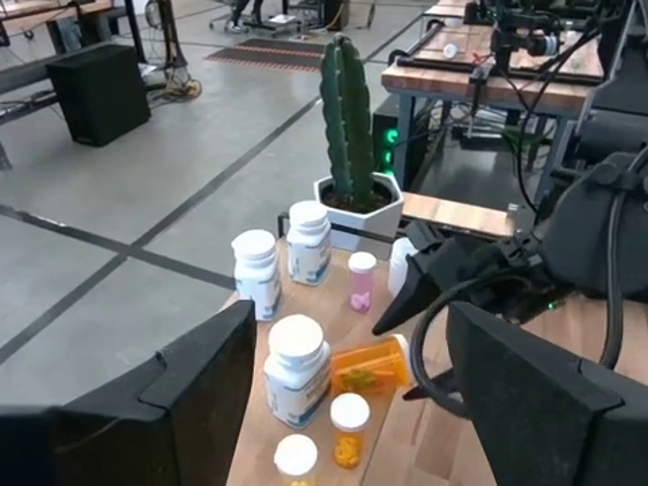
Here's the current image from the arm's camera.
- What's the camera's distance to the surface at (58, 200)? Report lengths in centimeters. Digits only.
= 254.4
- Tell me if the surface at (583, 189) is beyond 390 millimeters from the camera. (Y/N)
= N
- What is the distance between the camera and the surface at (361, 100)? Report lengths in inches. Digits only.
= 23.2
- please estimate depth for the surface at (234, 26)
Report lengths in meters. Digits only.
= 5.818
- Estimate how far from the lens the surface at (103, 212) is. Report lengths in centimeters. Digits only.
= 244.0
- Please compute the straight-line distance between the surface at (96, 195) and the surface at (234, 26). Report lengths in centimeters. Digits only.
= 413.7
